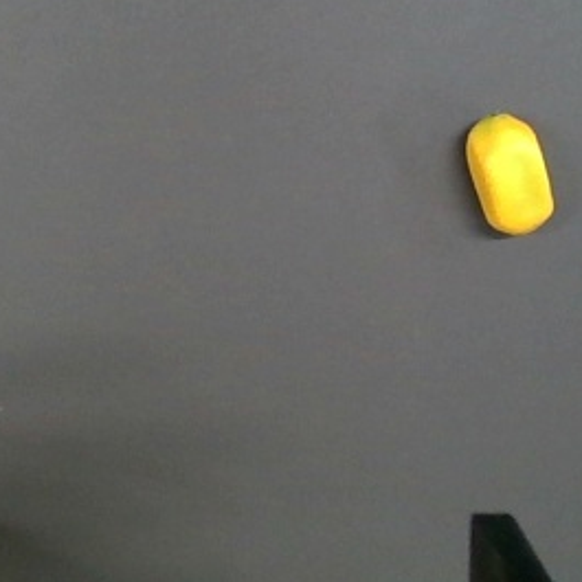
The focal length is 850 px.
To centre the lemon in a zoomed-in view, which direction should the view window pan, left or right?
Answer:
Right.
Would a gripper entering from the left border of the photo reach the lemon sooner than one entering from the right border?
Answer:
No.
